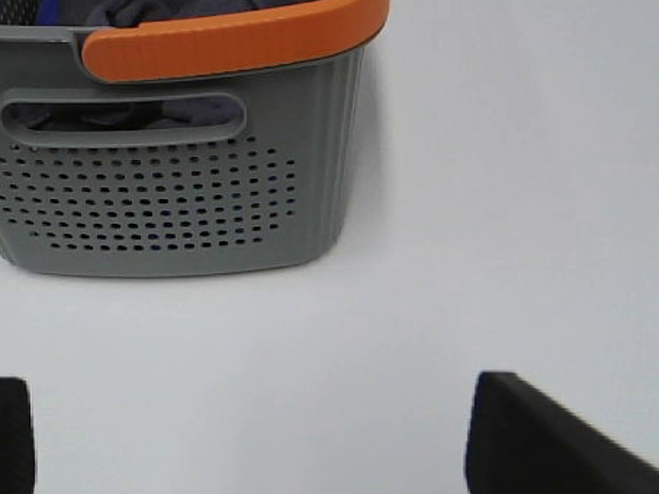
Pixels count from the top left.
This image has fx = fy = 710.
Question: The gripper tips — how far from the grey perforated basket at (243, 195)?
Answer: 28 cm

